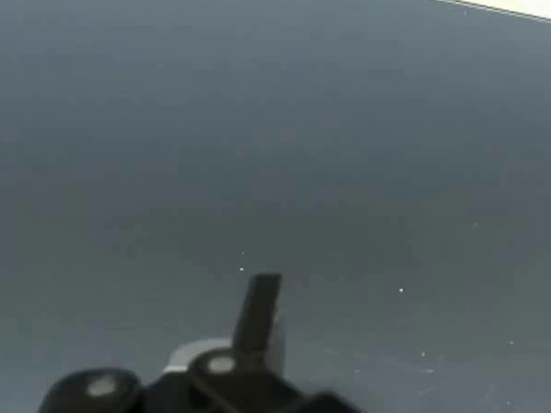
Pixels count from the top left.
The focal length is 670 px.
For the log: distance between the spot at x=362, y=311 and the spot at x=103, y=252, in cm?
19.5 cm
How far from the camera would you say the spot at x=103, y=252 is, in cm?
Looks like 49.7 cm.
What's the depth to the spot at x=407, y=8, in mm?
Around 427 mm.
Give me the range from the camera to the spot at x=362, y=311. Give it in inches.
Estimated at 19.9 in.
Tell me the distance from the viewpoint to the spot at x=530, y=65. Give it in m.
It's 0.433 m away.
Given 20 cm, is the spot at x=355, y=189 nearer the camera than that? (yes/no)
no
